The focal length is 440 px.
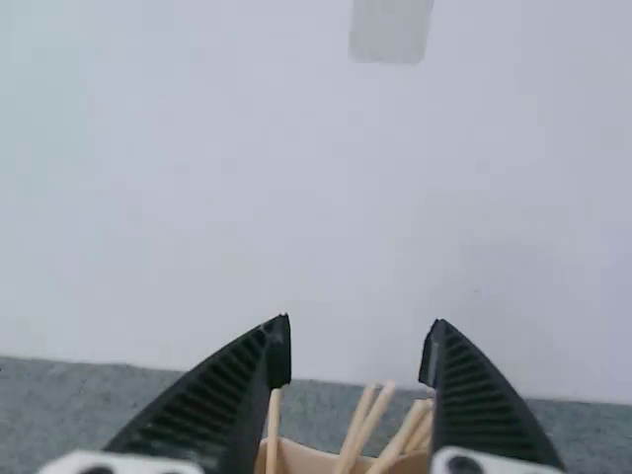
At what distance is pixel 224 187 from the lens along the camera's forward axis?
399mm

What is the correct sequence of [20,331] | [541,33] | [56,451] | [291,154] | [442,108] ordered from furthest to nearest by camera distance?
1. [20,331]
2. [56,451]
3. [291,154]
4. [442,108]
5. [541,33]

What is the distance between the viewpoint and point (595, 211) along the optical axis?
1.177 ft

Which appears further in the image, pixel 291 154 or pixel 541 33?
pixel 291 154

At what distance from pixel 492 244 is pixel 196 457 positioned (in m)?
0.357

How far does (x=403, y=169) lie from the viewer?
365mm

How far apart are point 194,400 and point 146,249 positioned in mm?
393

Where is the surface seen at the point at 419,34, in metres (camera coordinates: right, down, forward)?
(0.064, -0.141, 0.309)

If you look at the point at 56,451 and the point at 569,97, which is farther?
the point at 56,451

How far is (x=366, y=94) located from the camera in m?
0.337

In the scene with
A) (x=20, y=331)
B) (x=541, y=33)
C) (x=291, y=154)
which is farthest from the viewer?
(x=20, y=331)

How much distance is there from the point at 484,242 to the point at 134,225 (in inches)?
12.94

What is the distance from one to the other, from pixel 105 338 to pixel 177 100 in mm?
316

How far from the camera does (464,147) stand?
0.347 m

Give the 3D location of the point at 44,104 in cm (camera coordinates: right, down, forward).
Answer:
(-24.1, -11.4, 38.2)

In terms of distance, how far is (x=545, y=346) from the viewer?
1.456 feet

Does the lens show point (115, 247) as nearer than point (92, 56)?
No

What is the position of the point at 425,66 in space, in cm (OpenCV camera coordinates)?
(7.1, -12.3, 32.0)

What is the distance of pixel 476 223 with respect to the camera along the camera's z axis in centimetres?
38.1

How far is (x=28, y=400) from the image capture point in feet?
1.562

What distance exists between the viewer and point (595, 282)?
0.396 meters

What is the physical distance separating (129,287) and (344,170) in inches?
10.76

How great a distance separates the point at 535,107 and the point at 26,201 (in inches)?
18.31
